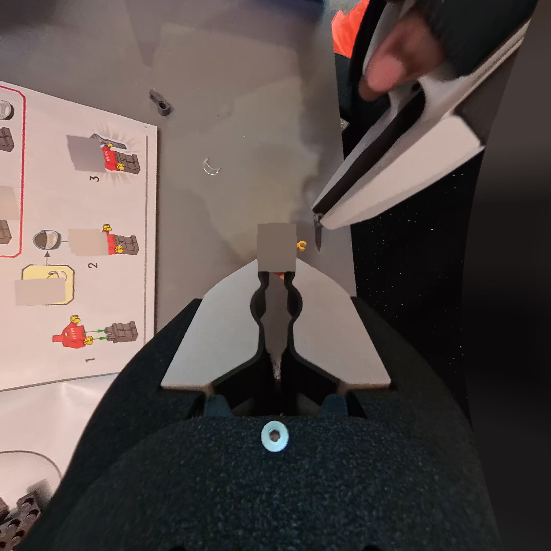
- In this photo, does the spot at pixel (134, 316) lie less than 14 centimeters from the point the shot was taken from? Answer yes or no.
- No.
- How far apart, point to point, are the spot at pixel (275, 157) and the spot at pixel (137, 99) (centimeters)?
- 12.3 centimeters.
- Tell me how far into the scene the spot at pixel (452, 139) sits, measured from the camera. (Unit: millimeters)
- 66 millimeters.
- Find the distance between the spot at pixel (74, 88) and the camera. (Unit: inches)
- 6.4 inches.
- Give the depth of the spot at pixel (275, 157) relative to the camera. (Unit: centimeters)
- 23.9 centimeters.
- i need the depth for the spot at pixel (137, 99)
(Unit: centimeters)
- 18.1 centimeters.
